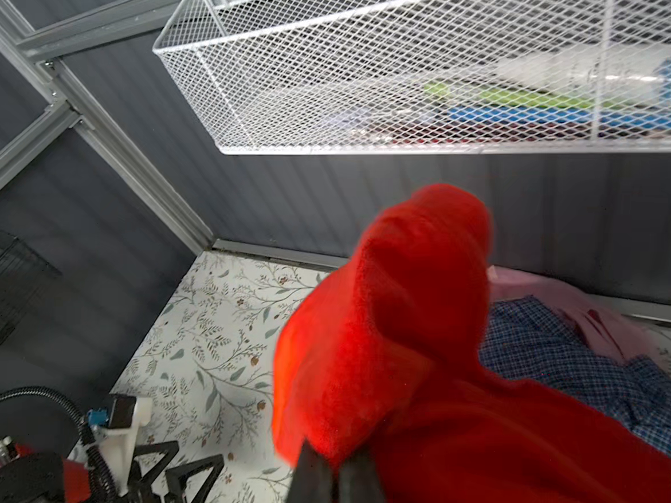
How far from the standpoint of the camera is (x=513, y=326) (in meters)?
0.434

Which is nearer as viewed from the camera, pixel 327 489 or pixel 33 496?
pixel 327 489

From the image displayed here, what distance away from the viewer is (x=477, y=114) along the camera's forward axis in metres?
0.267

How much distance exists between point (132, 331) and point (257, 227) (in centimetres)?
32.3

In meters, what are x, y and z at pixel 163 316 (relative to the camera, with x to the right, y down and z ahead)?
(-0.357, 0.122, 0.810)

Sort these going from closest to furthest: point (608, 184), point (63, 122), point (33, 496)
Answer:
point (33, 496) → point (608, 184) → point (63, 122)

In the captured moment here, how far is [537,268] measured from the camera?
1.791ft

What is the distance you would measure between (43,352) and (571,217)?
830 millimetres

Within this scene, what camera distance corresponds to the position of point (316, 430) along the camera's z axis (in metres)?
0.081

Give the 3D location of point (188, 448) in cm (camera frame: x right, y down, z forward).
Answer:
(-22.7, 28.1, 62.0)

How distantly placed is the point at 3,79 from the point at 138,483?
1.943 ft

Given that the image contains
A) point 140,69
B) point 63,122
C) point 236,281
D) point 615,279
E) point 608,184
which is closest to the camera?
point 608,184

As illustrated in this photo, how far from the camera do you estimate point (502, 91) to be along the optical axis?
268 millimetres

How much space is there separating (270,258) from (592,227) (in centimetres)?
57.8

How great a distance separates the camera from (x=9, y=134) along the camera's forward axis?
0.600 meters

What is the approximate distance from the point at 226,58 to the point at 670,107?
28.3 centimetres

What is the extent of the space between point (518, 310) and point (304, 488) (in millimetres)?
441

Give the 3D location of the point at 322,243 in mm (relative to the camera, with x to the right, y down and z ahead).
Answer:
(-27, -18, 739)

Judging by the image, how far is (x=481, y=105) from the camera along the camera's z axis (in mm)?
270

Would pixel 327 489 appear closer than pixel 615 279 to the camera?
Yes

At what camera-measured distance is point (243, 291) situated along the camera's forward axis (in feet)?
2.510

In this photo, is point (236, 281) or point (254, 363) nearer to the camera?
point (254, 363)

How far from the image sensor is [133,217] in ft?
2.567
